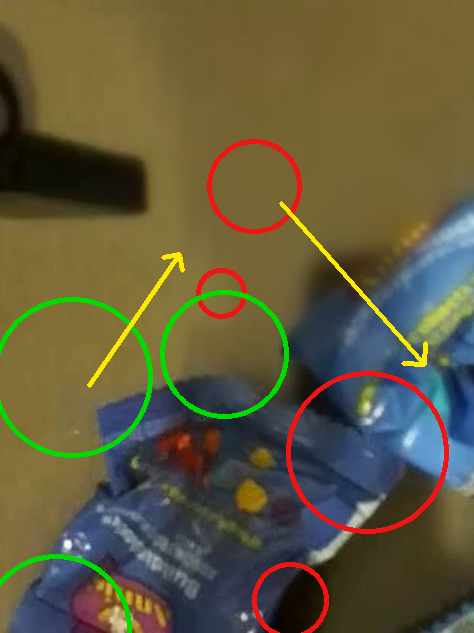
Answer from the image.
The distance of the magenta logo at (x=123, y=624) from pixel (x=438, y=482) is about 68 mm.
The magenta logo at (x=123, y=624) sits 225 mm from the camera.
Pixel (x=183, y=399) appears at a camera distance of 240 mm.
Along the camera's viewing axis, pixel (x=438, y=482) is 218 mm out.
